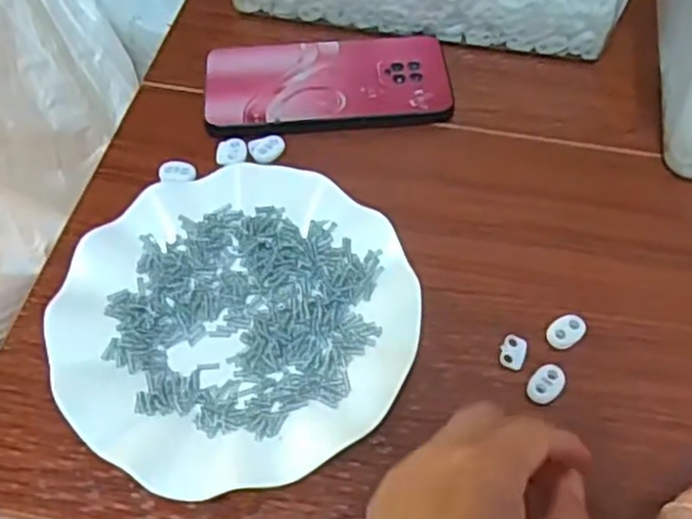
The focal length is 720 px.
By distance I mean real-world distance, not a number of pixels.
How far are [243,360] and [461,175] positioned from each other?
0.592ft

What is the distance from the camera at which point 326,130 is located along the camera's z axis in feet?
1.53

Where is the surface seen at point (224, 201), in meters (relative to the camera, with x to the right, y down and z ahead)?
(-0.071, -0.034, 0.420)

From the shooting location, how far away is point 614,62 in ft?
1.66

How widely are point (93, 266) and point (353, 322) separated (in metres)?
0.14

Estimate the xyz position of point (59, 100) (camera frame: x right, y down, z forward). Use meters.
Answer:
(-0.281, -0.156, 0.711)

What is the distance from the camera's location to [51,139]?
0.71 metres

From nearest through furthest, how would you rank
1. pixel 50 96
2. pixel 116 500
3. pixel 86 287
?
pixel 116 500 < pixel 86 287 < pixel 50 96

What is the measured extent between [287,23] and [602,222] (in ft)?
0.91

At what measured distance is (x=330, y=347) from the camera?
37.4 centimetres

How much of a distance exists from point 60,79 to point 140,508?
1.657 feet

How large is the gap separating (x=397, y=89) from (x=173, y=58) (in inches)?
6.65

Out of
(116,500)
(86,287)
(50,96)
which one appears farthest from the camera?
(50,96)

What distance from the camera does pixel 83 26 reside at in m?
0.76

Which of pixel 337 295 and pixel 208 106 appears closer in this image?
pixel 337 295

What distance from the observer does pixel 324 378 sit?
1.194ft

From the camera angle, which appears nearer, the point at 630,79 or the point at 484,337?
the point at 484,337

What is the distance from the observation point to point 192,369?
37.2cm

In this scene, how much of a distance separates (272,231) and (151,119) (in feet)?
0.43

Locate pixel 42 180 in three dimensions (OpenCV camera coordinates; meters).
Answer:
(-0.304, -0.079, 0.725)

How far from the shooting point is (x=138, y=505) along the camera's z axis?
0.34 m

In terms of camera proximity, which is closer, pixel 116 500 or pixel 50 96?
pixel 116 500

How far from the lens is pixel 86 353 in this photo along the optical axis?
36.6cm
